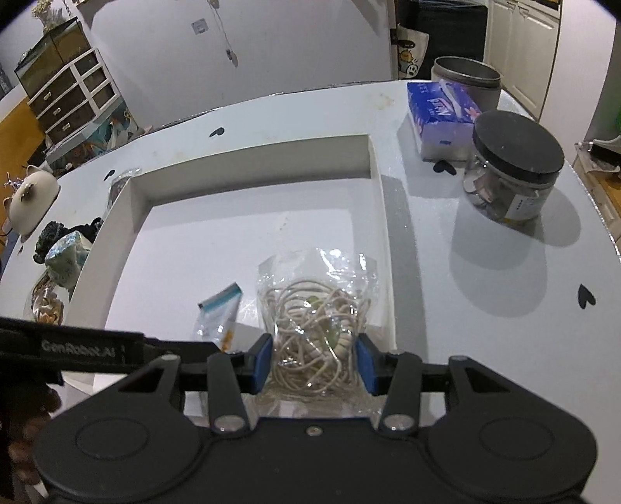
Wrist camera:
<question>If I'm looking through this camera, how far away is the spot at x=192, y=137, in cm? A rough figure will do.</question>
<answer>44 cm.</answer>
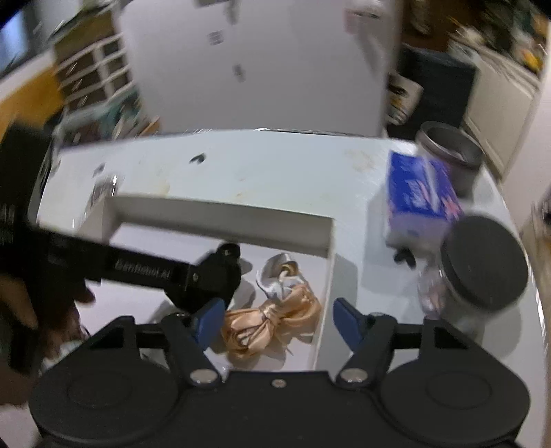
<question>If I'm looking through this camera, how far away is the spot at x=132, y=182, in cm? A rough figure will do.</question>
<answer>40 cm.</answer>
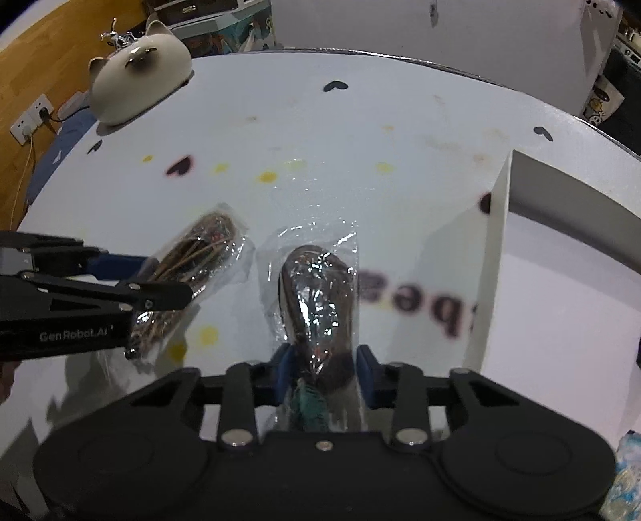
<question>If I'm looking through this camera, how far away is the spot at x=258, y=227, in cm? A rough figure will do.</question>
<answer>22 cm.</answer>
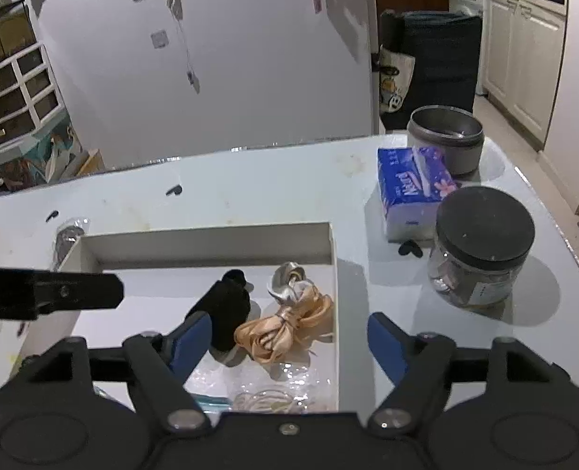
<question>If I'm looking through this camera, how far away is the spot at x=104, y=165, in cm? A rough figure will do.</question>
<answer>131 cm.</answer>
